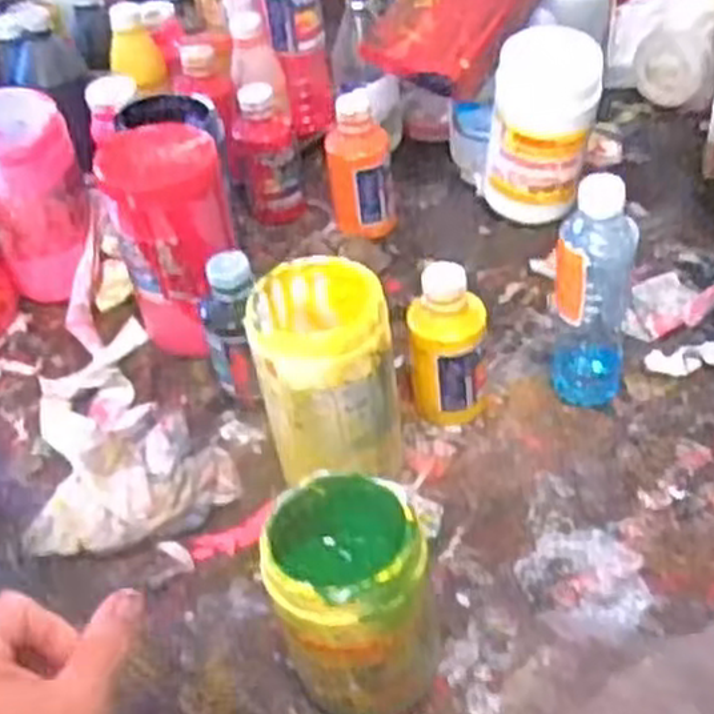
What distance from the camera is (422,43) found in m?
0.941

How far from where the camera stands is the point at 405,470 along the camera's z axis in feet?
2.476

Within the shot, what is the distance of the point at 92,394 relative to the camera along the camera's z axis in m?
0.853

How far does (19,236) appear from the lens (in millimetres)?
902

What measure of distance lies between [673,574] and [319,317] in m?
0.314

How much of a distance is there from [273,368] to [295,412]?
0.036 metres

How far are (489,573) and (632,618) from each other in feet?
0.340

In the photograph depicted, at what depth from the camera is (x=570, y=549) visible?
0.685 m

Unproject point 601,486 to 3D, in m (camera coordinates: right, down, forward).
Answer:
(0.186, 0.099, 0.726)

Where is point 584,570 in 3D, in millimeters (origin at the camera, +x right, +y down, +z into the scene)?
(161, 151, 670)

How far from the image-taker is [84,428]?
2.718 feet

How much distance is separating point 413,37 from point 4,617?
0.665 m

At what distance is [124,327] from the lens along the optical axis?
0.919 meters

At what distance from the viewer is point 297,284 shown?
0.718 m

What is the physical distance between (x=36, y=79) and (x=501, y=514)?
0.673 meters

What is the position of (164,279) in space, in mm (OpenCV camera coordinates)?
(-155, -60, 828)

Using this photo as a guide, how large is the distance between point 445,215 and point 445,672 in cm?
52.6

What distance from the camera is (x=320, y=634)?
0.526m
